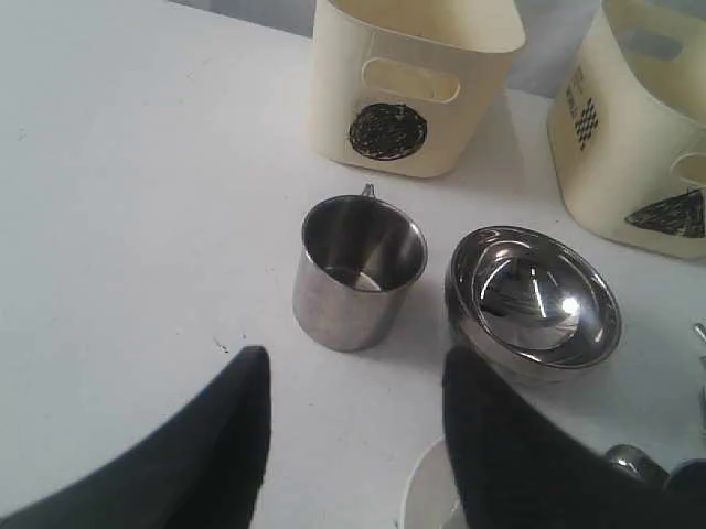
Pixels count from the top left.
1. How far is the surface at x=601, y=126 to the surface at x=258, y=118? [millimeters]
321 mm
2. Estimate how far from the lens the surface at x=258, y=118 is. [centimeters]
54.2 cm
